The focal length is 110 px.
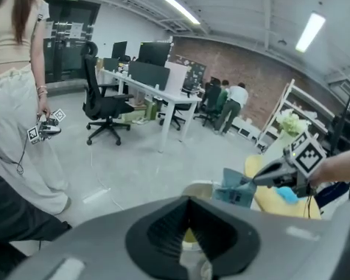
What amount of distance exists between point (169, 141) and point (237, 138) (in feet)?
6.495

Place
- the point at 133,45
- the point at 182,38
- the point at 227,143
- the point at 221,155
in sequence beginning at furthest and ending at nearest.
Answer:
the point at 182,38
the point at 133,45
the point at 227,143
the point at 221,155

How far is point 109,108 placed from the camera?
117.3cm

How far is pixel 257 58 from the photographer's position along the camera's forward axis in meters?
2.342

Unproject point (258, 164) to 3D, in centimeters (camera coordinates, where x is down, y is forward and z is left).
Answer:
(13.9, 52.3, -47.7)

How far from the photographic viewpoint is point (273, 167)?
0.239 metres

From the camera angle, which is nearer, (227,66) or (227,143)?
(227,143)

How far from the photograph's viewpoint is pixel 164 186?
107.9 cm

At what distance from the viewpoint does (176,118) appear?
90.86 inches

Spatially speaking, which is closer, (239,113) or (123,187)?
(123,187)

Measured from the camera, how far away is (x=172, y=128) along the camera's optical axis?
85.28 inches

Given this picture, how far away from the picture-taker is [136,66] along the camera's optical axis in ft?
4.166

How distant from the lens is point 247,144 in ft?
8.396

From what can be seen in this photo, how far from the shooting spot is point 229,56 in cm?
284.1

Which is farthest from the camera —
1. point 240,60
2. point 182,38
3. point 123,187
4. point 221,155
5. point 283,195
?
point 182,38

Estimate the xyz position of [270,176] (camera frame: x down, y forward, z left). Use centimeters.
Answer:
(9.3, 21.2, -23.8)

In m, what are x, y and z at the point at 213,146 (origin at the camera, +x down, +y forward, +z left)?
(0.130, 1.983, -0.712)

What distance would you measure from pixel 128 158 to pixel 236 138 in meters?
2.614

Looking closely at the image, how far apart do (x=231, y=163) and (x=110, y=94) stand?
311.9 centimetres

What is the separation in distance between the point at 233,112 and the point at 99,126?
2557 millimetres

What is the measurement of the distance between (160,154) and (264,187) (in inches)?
48.23

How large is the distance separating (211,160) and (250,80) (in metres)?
2.946

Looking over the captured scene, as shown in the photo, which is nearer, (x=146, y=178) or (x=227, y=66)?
(x=146, y=178)
